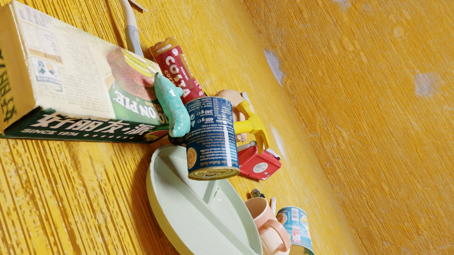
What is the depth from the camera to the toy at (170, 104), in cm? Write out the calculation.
Edges: (158, 72), (180, 137)
Actual size parallel to the image plane ≈ 9.4 cm
Size in the image = √((180 − 158)² + (137 − 72)²) = 69 px
Focal length ≈ 330 px
Distance = focal length × actual size / size in the image = 330 × 9.4 / 69 = 45.0 cm
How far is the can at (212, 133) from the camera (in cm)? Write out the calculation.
Edges: (207, 96), (214, 179)
Actual size parallel to the image plane ≈ 12.4 cm
Size in the image = √((214 − 207)² + (179 − 96)²) = 83 px
Distance = focal length × actual size / size in the image = 330 × 12.4 / 83 = 49.3 cm
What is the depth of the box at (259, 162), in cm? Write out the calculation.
Edges: (238, 159), (280, 159)
Actual size parallel to the image plane ≈ 10.6 cm
Size in the image = 280 − 238 = 42 px
Distance = focal length × actual size / size in the image = 330 × 10.6 / 42 = 83.3 cm
